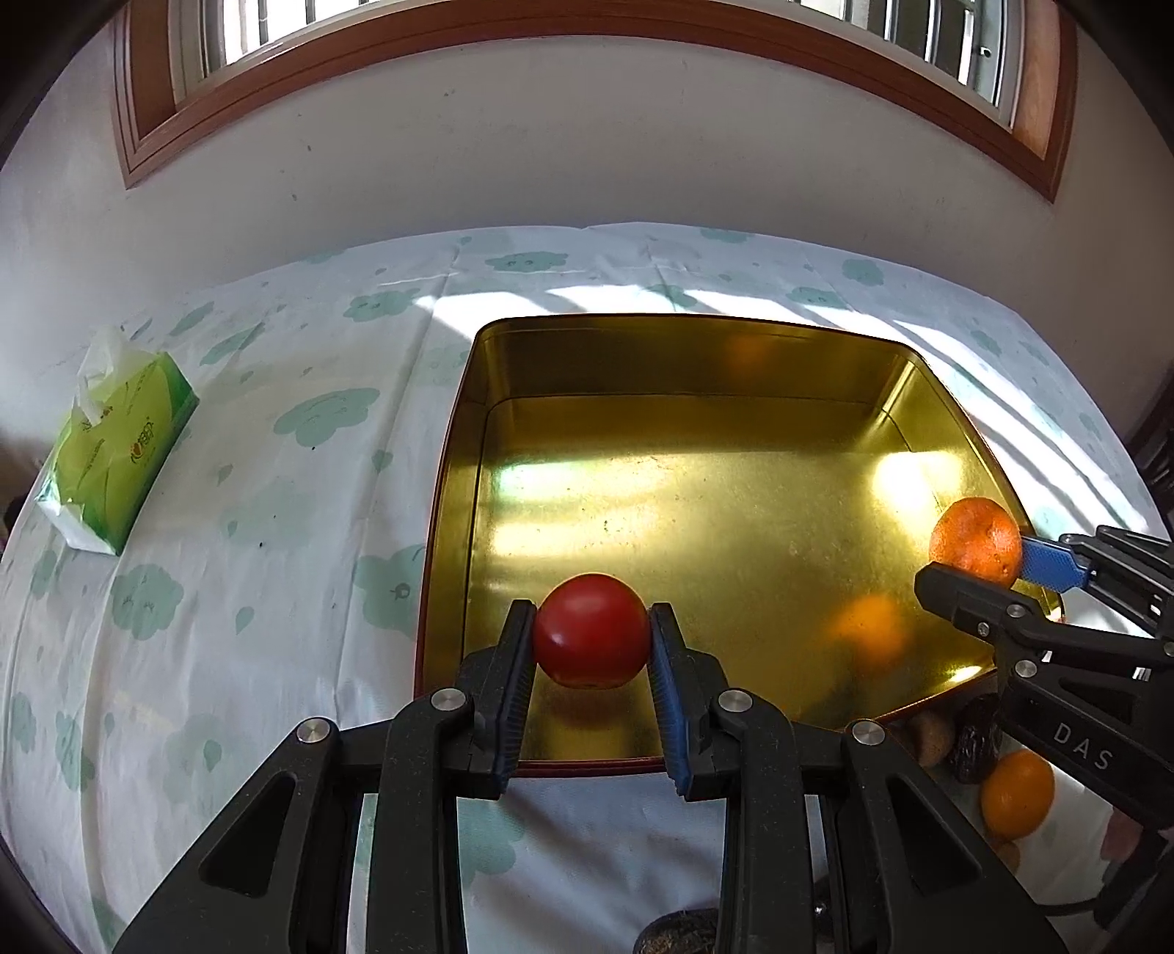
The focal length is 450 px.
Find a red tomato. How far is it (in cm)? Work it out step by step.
Location: (593, 641)
Opposite edges: (533, 631), (649, 631)
Apparent size = 649 - 533 = 116 px
Actual size ~ 2.8 cm
Depth = focal length * actual size / apparent size = 450 * 2.8 / 116 = 10.9 cm
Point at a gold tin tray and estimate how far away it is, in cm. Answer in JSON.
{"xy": [760, 475], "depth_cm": 19.9}
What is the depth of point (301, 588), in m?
0.16
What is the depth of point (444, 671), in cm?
11.5
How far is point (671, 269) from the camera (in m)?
0.33
